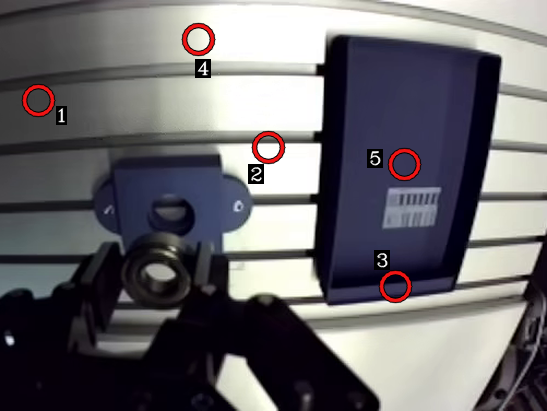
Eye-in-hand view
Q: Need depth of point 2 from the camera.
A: 304 mm.
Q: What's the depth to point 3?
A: 343 mm.
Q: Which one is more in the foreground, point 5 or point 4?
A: Point 4.
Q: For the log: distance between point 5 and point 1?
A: 280 mm.
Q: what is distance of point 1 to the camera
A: 259 mm.
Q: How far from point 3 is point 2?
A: 161 mm.
